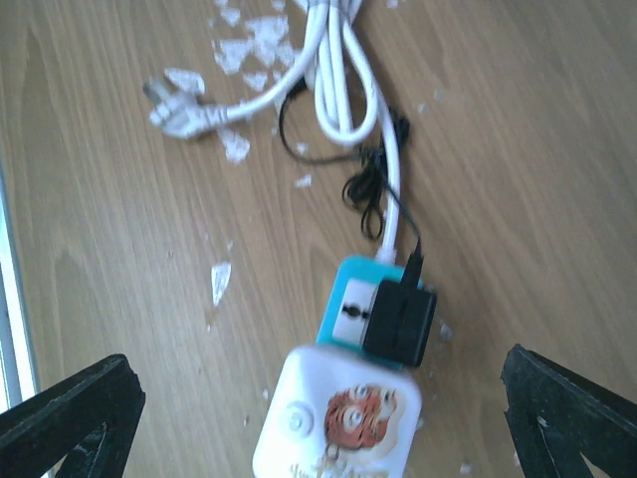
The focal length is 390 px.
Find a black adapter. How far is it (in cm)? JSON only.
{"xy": [403, 309], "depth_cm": 16.8}
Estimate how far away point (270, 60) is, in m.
0.290
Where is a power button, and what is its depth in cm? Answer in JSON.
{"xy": [297, 418], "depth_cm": 14.9}
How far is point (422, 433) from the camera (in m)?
0.229
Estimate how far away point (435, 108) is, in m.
0.272
